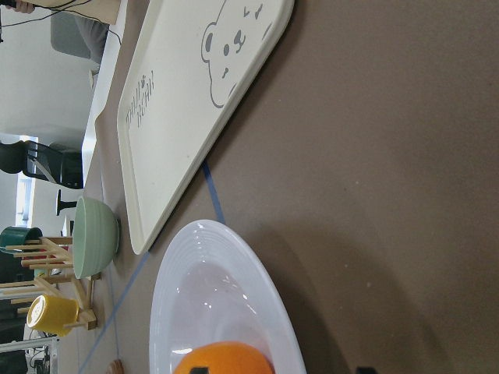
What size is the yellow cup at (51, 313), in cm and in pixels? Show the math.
True size ≈ 9.4 cm
Edge pixels: (30, 308), (76, 320)
Size in the image = sqrt((76 - 30)^2 + (320 - 308)^2) = 48 px
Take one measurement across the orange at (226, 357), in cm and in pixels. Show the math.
True size ≈ 5.0 cm
Edge pixels: (184, 357), (264, 357)
Size in the image = 264 - 184 = 80 px
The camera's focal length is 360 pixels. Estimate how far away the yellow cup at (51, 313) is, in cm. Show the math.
Distance = focal length * true size / size in the image = 360 * 9.4 / 48 = 70.5 cm
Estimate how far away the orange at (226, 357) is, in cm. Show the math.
Distance = focal length * true size / size in the image = 360 * 5.0 / 80 = 22.5 cm
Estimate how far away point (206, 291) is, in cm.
27.9
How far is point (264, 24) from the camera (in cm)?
25.6
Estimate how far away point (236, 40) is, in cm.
28.8
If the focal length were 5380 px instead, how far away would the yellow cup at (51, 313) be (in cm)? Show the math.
Distance = focal length * true size / size in the image = 5380 * 9.4 / 48 = 1053.6 cm
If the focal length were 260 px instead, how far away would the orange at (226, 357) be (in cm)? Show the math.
Distance = focal length * true size / size in the image = 260 * 5.0 / 80 = 16.2 cm
